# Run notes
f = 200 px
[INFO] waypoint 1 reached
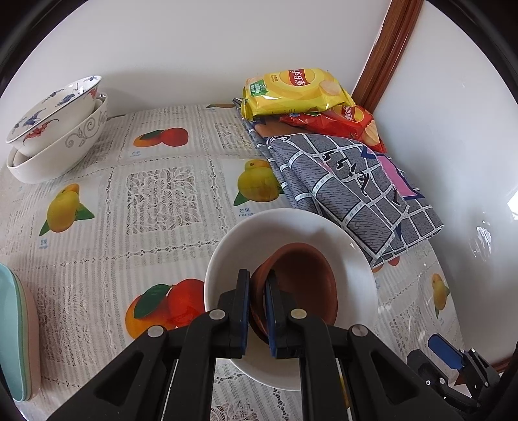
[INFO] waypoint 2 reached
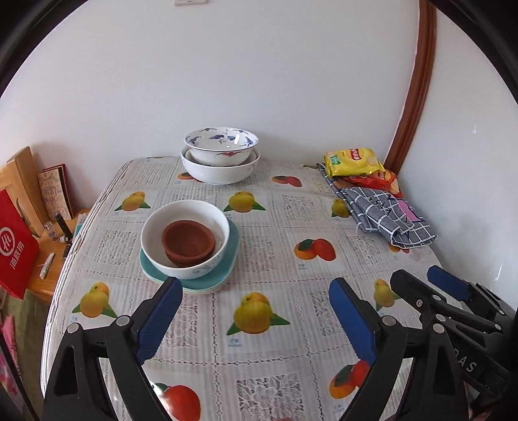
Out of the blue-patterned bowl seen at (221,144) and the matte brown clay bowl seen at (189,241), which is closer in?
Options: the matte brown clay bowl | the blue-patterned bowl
the matte brown clay bowl
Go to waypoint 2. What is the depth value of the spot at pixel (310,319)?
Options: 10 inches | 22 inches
10 inches
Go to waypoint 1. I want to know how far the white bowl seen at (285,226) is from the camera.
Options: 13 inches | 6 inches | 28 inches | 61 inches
6 inches
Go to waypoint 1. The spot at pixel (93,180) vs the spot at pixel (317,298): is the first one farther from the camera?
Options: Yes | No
Yes
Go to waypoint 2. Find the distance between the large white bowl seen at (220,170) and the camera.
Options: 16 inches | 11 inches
16 inches
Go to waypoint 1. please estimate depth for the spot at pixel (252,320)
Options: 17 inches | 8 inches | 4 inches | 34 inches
4 inches
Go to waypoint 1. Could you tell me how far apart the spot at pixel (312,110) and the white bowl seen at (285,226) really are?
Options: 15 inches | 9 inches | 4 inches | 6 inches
9 inches
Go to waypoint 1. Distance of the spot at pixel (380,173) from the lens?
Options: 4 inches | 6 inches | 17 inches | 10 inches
10 inches
